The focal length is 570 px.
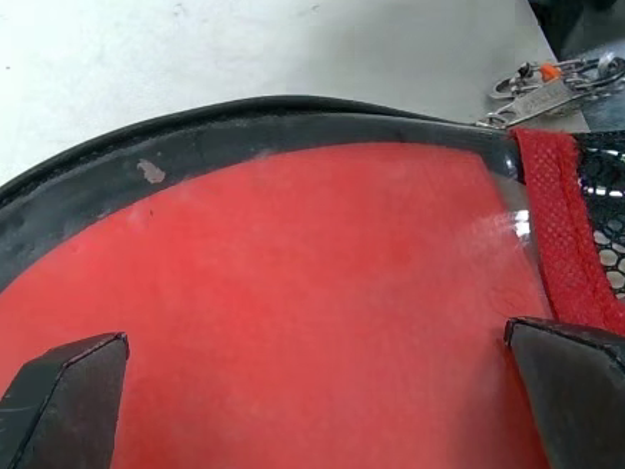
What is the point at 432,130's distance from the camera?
13.5 cm

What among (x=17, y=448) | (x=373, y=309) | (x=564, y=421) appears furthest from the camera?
(x=373, y=309)

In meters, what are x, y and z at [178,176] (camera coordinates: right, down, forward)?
(-0.032, -0.014, 0.133)

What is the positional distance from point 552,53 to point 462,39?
0.078 feet

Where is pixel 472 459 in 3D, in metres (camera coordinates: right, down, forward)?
(0.028, 0.040, 0.100)

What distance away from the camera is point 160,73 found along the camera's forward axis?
17.1 centimetres

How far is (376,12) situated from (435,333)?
106mm

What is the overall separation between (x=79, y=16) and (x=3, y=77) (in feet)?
0.108

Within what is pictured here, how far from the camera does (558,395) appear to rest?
0.294 ft

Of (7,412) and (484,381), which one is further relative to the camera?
(484,381)

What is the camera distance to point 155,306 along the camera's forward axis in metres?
0.116

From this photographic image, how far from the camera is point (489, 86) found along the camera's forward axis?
0.156m

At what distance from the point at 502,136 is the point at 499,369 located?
52mm

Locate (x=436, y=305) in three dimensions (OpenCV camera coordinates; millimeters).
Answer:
(25, 14, 116)

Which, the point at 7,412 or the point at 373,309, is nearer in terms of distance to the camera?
the point at 7,412

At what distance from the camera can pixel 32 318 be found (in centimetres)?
11.4

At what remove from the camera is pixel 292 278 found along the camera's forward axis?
11.9 centimetres

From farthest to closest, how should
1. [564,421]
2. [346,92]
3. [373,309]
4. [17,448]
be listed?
[346,92], [373,309], [564,421], [17,448]

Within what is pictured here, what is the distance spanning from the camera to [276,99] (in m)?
0.140

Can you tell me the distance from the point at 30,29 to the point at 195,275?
0.124m

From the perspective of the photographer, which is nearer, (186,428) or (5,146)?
(186,428)

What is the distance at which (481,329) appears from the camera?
0.371 ft

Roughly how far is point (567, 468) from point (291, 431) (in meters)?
0.046
